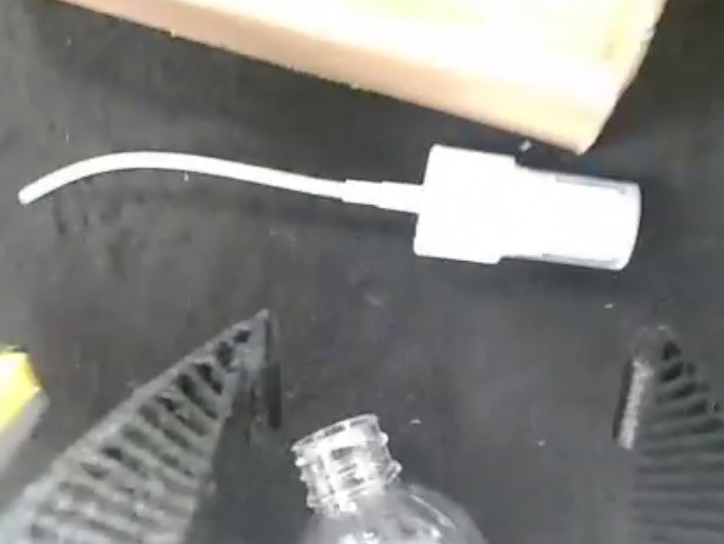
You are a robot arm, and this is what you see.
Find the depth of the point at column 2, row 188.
About 20.4cm
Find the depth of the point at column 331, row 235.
About 18.5cm
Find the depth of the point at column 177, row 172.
About 19.5cm
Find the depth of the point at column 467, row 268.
About 17.9cm
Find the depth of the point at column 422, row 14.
About 18.4cm
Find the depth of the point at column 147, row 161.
About 19.4cm
